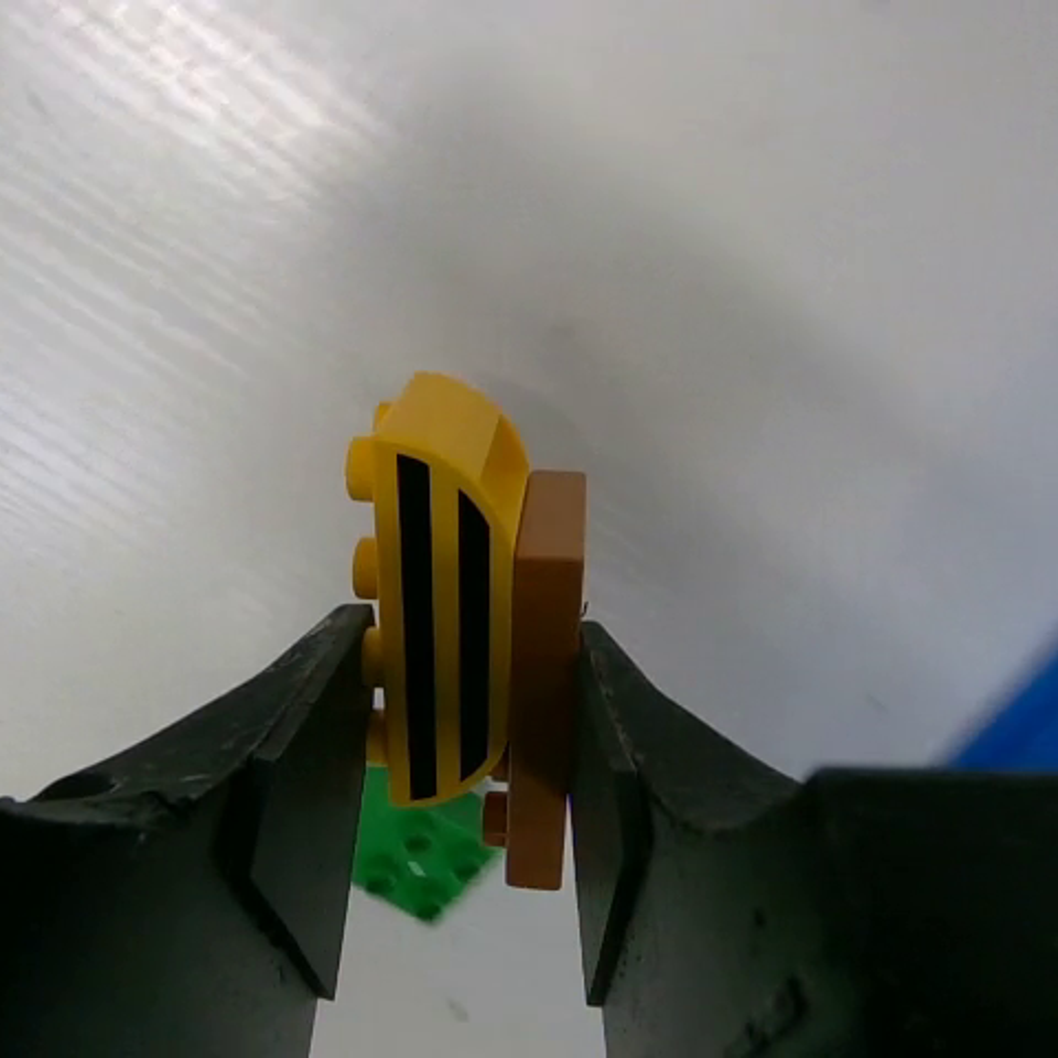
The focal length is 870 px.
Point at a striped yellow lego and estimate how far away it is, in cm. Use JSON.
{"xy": [441, 468], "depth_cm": 11.3}
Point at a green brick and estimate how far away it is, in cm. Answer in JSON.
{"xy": [417, 854], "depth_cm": 21.7}
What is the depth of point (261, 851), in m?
0.079
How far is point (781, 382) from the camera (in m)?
0.199
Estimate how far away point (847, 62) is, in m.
0.175
